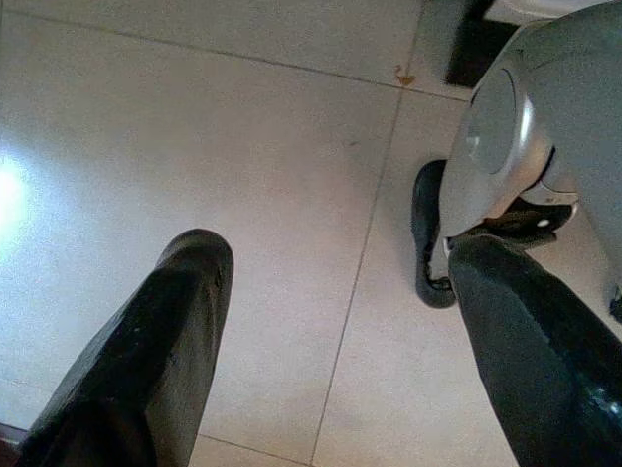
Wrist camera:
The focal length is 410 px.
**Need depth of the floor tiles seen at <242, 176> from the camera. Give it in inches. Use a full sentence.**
The estimated depth of the floor tiles seen at <242, 176> from the camera is 22.1 inches.

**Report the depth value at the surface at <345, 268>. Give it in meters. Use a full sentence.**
From the viewpoint of this photo, the surface at <345, 268> is 0.570 meters away.

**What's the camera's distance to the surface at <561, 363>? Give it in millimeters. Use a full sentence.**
The estimated depth of the surface at <561, 363> from the camera is 61 millimeters.

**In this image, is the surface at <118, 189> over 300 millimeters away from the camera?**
yes

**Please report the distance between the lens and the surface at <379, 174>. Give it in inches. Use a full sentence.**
The estimated depth of the surface at <379, 174> from the camera is 21.5 inches.

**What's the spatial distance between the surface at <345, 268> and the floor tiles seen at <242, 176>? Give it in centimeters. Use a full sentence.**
The floor tiles seen at <242, 176> lies at a distance from the surface at <345, 268> of about 19.1 centimeters.

